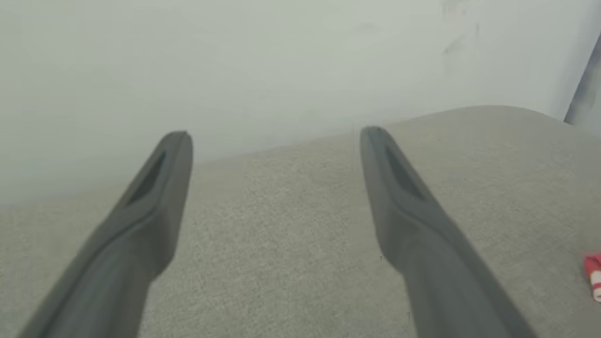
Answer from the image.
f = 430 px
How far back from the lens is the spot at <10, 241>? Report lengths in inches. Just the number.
11.2
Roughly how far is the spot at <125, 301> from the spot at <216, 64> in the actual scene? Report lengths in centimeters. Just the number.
47.1
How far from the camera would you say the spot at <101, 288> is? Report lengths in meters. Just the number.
0.068
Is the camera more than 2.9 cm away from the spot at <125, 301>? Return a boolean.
true
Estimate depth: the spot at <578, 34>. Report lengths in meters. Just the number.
0.901
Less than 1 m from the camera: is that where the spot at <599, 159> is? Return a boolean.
true
